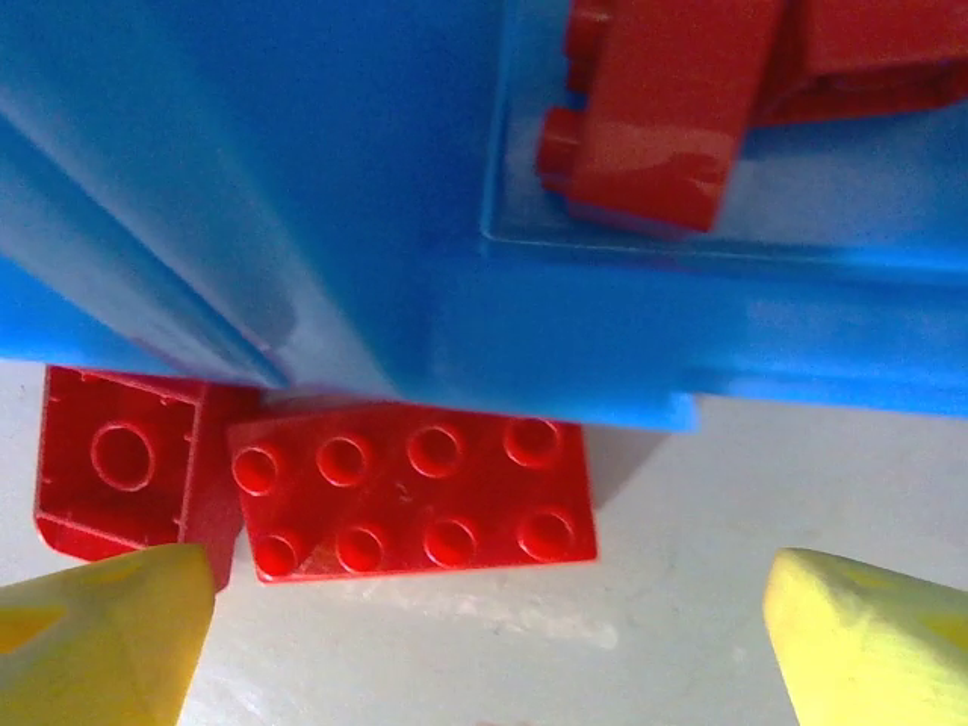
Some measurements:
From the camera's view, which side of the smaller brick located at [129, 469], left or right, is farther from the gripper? left
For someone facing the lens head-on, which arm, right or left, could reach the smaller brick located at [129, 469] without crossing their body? right
